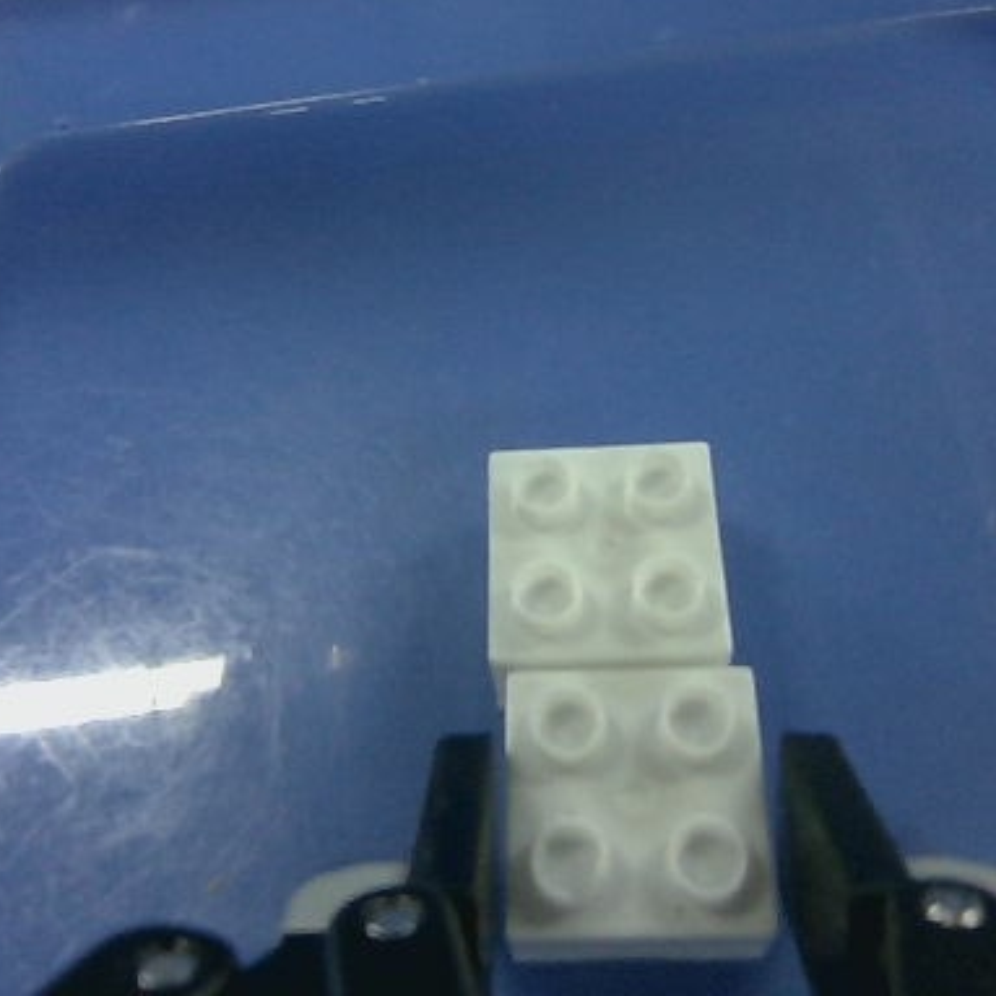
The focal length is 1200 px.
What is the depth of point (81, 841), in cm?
16.5
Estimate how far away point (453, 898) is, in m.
0.118
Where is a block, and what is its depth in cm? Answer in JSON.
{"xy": [635, 799], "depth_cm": 14.6}
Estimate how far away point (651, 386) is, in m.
0.202
